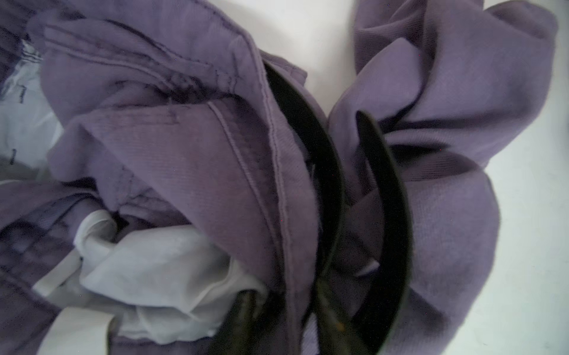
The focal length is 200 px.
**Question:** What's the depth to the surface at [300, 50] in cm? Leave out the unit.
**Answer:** 18

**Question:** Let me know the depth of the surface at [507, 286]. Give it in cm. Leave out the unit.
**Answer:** 16

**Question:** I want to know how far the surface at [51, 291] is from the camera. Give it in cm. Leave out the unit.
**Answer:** 10

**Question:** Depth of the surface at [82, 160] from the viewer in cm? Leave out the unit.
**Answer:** 10

